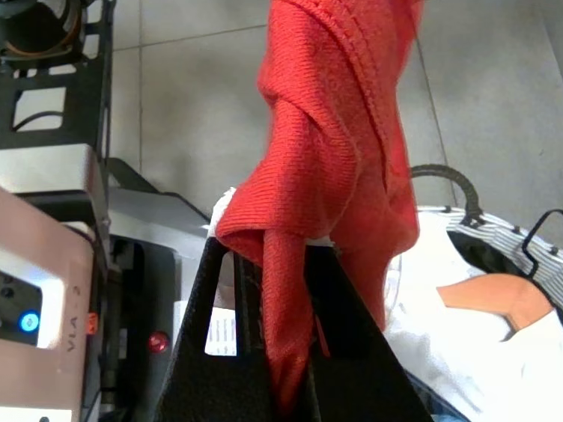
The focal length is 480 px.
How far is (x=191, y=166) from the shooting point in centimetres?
101.1

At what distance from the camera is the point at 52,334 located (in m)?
0.384

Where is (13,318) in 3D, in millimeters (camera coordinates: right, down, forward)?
(-266, 107, 446)

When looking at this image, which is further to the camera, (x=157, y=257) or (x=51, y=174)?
(x=157, y=257)

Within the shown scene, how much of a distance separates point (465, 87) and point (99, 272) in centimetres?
83.9

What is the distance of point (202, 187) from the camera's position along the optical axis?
99.0 centimetres

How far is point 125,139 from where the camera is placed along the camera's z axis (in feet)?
3.445

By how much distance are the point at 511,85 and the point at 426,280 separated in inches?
24.91

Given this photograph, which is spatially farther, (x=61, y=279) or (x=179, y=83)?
(x=179, y=83)

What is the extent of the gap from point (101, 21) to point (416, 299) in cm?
49.1

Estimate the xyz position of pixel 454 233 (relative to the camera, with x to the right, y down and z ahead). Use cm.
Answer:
(20.5, 2.8, 60.6)

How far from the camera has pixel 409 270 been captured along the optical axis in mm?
562

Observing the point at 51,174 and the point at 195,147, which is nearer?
the point at 51,174

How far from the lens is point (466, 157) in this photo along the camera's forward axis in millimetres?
965

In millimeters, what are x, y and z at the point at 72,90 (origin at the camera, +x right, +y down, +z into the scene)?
(-239, -138, 530)

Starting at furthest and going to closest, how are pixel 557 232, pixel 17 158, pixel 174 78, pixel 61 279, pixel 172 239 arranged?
pixel 174 78 → pixel 557 232 → pixel 172 239 → pixel 17 158 → pixel 61 279

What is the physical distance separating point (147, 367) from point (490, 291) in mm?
423

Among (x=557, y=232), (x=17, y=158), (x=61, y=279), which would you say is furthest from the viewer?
(x=557, y=232)

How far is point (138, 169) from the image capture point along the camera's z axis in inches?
40.02

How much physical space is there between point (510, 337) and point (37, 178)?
51.9 cm

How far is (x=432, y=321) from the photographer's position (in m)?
0.534

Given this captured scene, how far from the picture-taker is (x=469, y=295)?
0.539 metres

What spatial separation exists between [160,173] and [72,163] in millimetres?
525
